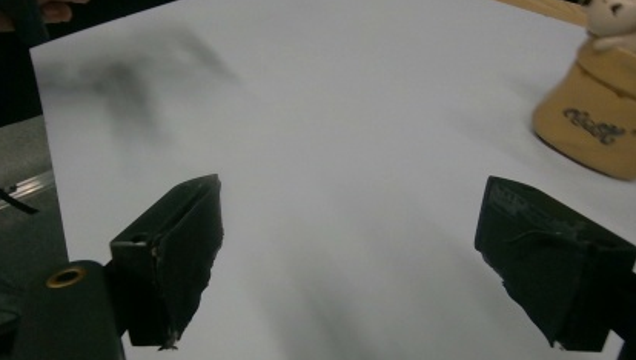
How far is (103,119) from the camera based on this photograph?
318 mm

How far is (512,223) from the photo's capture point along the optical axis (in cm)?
8.2

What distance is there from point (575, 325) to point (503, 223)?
1.03 inches

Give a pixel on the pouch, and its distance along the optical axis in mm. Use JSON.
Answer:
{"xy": [596, 117], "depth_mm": 202}

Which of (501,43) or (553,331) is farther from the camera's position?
(501,43)

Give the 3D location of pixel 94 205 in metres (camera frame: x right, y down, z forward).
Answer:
(-0.167, 0.019, 0.248)

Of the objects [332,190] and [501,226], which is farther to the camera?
[332,190]

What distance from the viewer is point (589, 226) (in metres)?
0.067

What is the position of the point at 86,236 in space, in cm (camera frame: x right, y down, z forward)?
(-16.1, 3.9, 23.0)

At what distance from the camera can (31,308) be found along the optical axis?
5.4 cm

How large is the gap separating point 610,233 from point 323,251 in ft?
0.506

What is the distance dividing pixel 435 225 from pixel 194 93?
26.1 centimetres

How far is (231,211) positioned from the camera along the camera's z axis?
233 mm

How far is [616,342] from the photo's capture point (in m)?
0.158

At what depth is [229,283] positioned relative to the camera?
0.649ft

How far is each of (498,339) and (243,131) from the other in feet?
0.758

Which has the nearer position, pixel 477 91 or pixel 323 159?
pixel 323 159

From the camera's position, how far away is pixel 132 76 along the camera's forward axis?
14.42 inches
